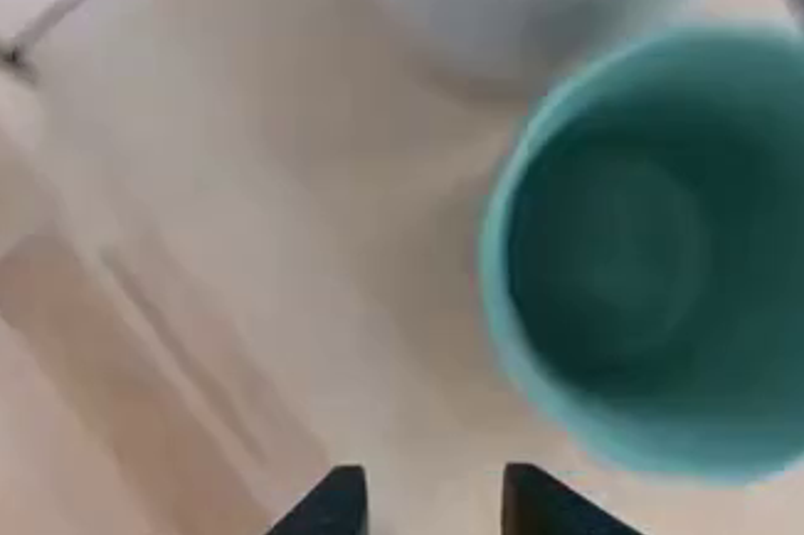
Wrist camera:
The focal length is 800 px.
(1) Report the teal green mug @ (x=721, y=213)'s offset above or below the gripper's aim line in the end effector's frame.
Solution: 16 millimetres up
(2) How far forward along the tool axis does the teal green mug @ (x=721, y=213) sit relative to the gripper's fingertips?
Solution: About 131 millimetres
